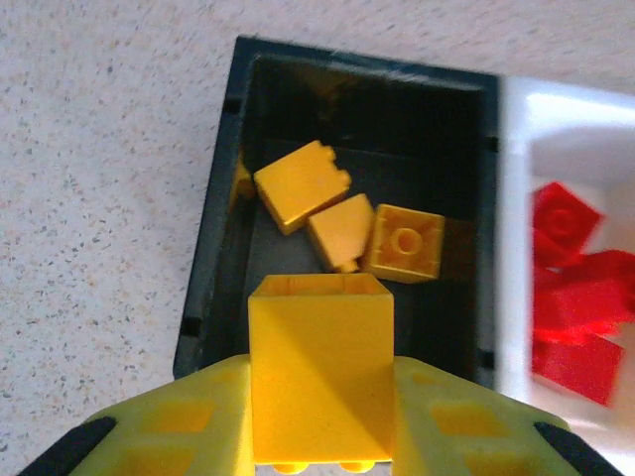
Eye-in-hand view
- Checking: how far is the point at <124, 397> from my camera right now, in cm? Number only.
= 20.6
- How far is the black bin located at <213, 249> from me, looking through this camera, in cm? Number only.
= 14.7
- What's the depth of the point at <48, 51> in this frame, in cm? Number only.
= 24.3
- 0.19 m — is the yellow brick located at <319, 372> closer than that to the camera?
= yep
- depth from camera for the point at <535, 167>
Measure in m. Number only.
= 0.233
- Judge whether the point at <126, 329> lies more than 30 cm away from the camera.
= nope
